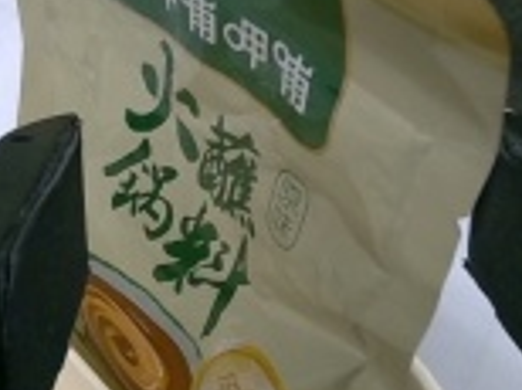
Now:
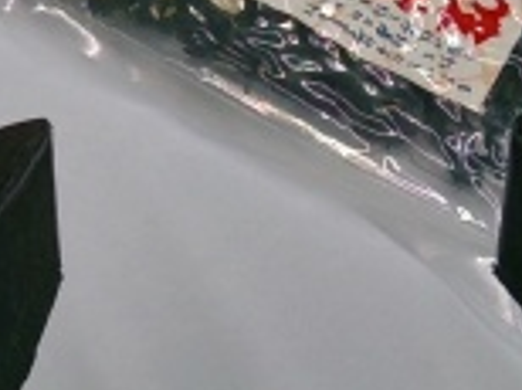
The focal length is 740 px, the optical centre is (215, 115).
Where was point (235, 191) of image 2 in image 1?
out of view
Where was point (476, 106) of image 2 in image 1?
out of view
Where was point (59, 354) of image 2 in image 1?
out of view
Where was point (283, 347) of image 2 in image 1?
out of view
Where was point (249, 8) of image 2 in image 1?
out of view
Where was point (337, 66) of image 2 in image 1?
out of view
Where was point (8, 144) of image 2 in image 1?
on the gripper
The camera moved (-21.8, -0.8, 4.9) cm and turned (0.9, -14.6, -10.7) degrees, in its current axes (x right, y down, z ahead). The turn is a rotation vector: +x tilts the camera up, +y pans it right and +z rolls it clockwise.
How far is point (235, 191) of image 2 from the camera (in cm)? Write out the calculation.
Same point in image 1: out of view, so can't triangulate
Depth ~ 23.1 cm
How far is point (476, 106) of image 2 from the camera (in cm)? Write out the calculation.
Same point in image 1: out of view, so can't triangulate
Depth ~ 23.6 cm
